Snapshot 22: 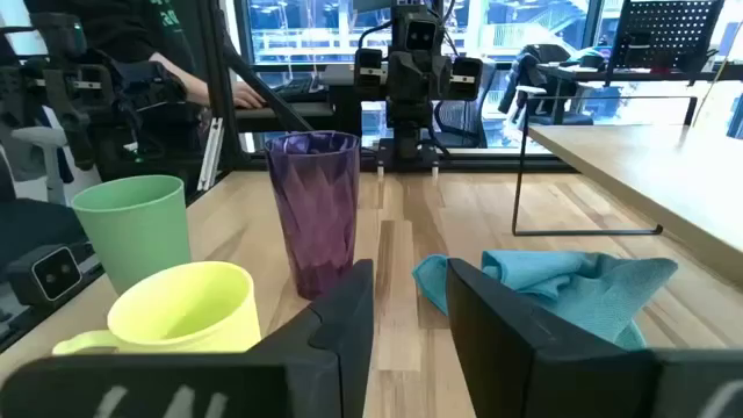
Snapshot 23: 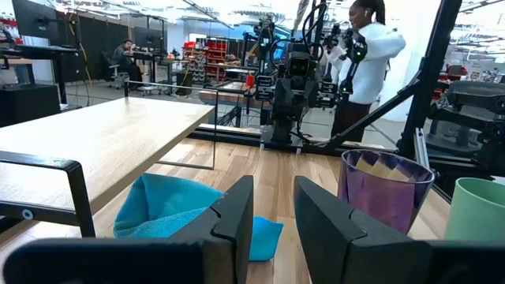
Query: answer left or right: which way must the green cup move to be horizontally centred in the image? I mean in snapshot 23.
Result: Left.
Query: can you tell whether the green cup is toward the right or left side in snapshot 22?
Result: Left.
